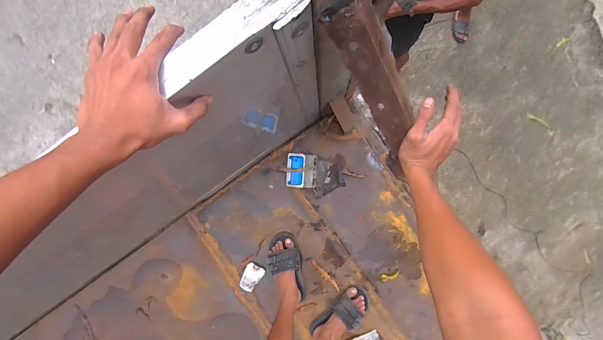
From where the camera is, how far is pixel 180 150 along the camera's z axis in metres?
1.03

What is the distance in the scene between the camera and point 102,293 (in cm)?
109.9

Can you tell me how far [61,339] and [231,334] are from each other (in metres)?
0.66

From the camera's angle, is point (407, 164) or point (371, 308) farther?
point (371, 308)

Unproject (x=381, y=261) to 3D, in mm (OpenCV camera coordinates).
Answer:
(290, 334, 1050)

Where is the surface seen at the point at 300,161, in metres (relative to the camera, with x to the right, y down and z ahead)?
(-0.005, -0.030, 1.038)

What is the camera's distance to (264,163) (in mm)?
1063

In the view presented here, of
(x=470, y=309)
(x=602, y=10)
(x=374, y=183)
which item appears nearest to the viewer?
(x=470, y=309)

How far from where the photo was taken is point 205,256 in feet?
3.59

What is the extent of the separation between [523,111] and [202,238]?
7.421ft

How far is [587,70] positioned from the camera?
2016 mm

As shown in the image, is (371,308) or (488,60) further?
(488,60)

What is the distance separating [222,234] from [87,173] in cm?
88.6

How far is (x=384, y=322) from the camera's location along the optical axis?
1.06 meters

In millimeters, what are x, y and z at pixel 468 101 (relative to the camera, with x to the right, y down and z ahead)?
(1191, -485, 2055)

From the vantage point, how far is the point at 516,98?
2.03 metres

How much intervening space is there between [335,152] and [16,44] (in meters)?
2.39

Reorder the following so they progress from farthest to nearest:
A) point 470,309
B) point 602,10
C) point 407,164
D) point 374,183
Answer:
1. point 602,10
2. point 374,183
3. point 407,164
4. point 470,309

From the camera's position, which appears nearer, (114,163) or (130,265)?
(114,163)

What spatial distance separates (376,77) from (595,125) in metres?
2.57

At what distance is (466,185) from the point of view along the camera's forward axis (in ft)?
6.72

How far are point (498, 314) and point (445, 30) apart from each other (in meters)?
2.16

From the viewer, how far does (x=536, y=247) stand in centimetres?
205.4
